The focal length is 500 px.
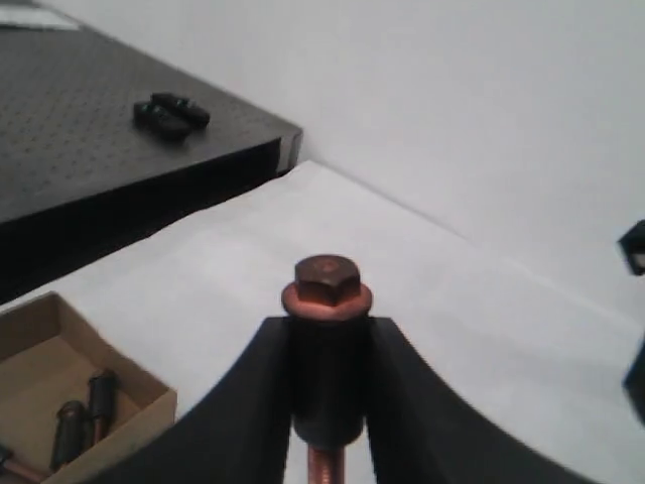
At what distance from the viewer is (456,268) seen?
696 mm

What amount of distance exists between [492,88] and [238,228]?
387mm

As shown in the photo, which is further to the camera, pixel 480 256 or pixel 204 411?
pixel 480 256

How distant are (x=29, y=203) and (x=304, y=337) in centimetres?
49.3

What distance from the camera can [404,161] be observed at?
0.78 m

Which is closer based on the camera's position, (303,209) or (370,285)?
(370,285)

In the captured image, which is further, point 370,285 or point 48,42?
point 48,42

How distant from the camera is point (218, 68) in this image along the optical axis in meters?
0.93

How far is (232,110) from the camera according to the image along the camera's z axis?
86.6 centimetres

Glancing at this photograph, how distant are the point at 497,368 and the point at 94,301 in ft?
1.38

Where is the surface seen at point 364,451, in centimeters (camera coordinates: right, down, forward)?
(3.4, 19.2, 41.7)

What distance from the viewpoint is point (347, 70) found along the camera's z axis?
784 millimetres

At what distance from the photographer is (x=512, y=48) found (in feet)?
2.10

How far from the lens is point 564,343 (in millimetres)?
611

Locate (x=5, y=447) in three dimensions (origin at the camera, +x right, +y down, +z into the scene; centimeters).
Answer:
(-20.7, 14.8, 32.6)

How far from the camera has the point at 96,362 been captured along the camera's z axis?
16.39 inches

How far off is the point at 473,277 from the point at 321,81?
394 mm

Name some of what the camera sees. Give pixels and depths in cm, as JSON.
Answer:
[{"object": "black sleeve", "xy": [326, 388], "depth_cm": 10.5}, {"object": "copper bolt", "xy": [328, 284], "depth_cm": 10.0}]
